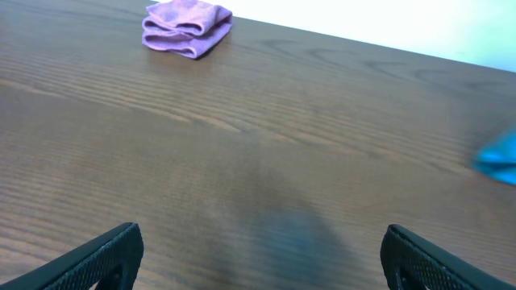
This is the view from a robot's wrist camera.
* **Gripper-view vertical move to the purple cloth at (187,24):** Up.
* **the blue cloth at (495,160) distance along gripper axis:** 219 mm.
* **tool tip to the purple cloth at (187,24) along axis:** 373 mm.
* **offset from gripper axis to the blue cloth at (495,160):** Right 301 mm / down 91 mm.
